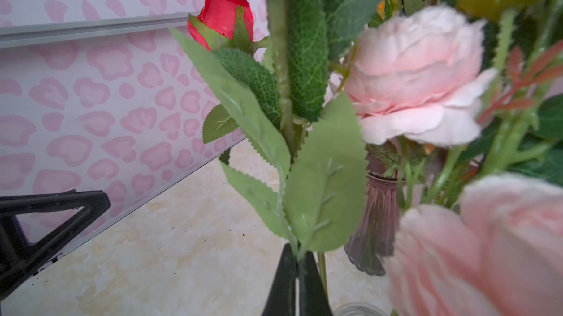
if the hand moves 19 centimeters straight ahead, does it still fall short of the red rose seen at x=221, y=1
No.
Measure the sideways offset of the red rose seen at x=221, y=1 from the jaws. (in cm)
Left 5.6 centimeters.
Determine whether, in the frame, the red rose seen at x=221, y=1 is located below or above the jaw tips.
Above.
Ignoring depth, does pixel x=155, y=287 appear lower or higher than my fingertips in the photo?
Lower.
